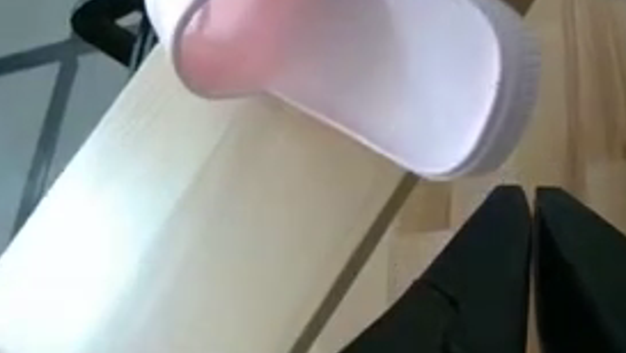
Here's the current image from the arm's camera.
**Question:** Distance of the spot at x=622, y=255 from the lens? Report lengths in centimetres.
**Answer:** Maybe 7.8 cm.

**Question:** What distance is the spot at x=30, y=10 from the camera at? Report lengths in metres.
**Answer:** That's 2.608 m.

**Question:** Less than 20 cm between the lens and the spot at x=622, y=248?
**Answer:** Yes

